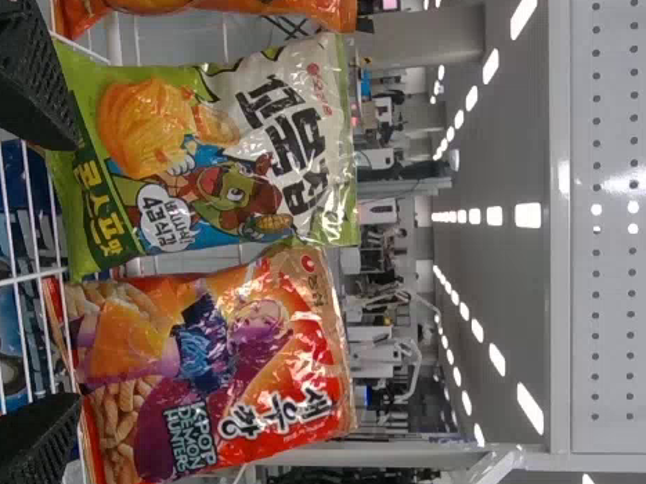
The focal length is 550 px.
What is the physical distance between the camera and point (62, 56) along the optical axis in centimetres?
34.8

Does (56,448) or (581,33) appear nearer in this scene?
(56,448)

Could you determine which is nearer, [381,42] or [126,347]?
[126,347]

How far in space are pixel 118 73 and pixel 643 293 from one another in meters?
0.406

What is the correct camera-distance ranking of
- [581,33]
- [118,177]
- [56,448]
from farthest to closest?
[581,33], [118,177], [56,448]

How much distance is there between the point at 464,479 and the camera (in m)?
0.389

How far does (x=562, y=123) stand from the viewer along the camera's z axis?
40.9 cm

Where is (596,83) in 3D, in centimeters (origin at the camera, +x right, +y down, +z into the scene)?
(19.4, -11.3, 40.4)

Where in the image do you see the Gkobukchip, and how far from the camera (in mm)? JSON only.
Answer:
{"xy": [208, 155], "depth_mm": 364}

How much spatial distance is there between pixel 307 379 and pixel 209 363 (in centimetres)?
7.8

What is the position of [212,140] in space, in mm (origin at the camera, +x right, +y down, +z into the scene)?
(-76, -69, 373)

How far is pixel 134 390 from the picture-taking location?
0.372m

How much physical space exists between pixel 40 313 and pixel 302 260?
8.26 inches

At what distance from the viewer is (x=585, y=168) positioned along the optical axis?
1.345 feet

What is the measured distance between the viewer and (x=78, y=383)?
1.217ft

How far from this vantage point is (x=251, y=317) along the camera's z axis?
406mm

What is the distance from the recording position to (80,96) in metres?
0.346

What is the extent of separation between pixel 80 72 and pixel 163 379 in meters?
0.214
